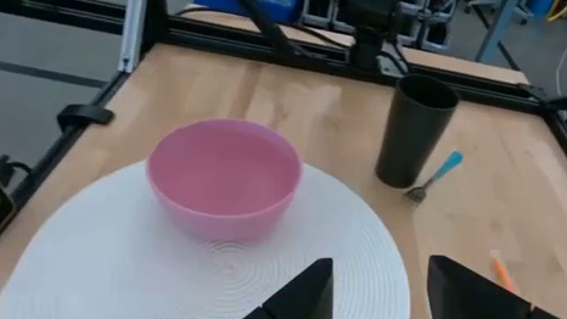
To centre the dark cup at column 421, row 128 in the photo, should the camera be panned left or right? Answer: right
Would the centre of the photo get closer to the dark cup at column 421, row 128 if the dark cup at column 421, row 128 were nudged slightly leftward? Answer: yes
